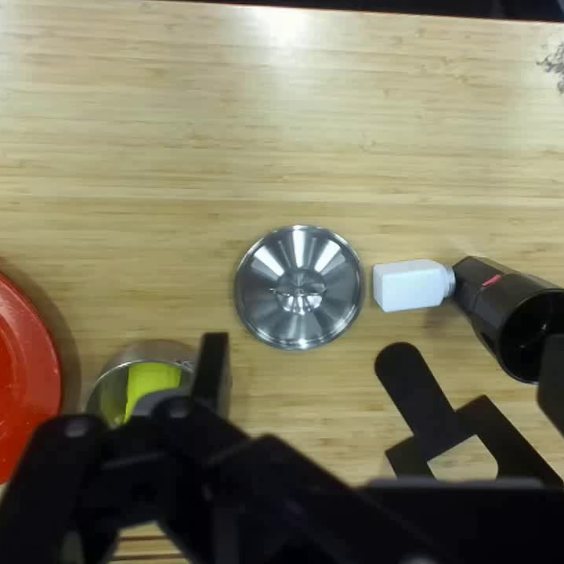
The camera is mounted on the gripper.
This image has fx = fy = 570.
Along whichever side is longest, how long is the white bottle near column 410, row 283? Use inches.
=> 2.9in.
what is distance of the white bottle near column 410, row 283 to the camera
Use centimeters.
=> 49.9cm.
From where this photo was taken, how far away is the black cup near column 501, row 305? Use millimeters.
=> 437mm.
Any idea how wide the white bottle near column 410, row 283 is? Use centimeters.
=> 4.2cm.
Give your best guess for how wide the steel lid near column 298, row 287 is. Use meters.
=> 0.118m.
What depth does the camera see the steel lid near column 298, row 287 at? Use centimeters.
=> 51.8cm.
